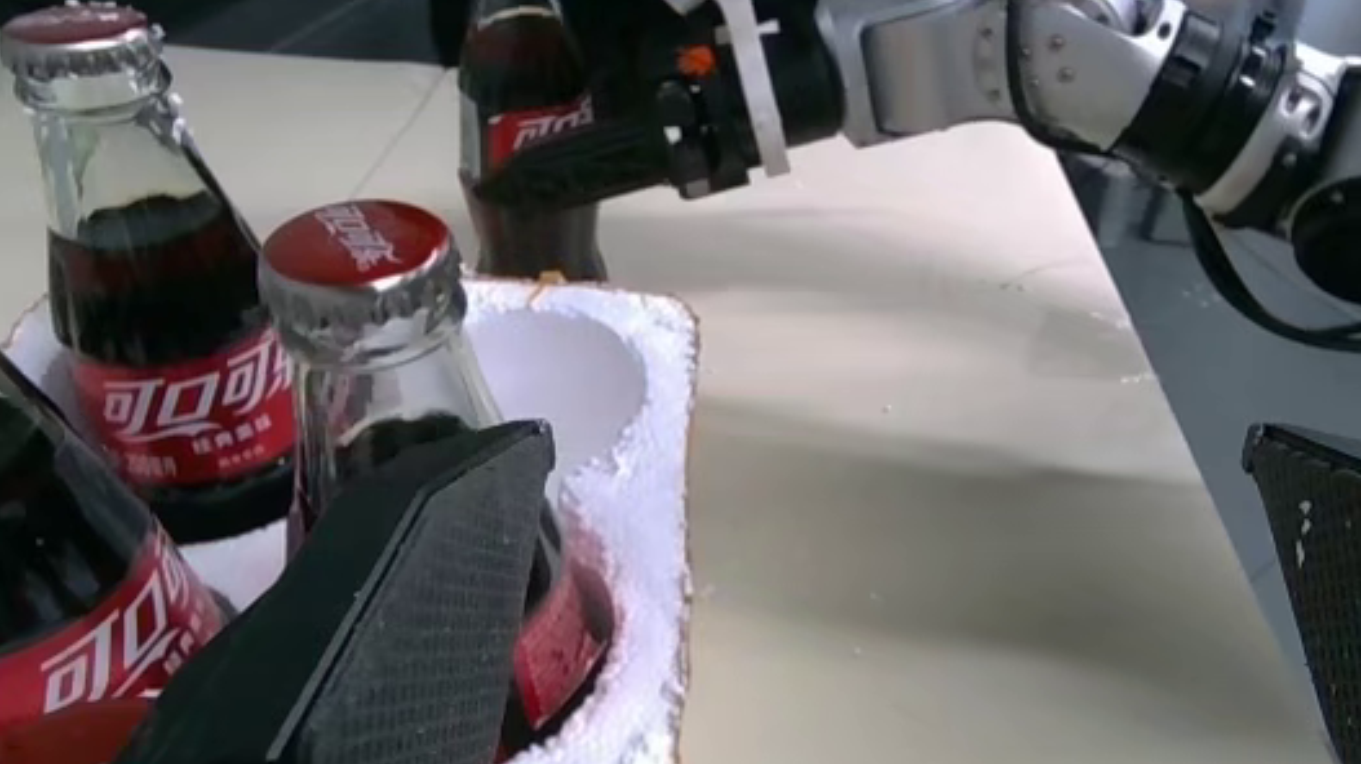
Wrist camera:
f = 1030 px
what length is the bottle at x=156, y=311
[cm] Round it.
Approx. 12 cm
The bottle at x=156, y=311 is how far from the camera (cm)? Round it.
Approx. 23 cm
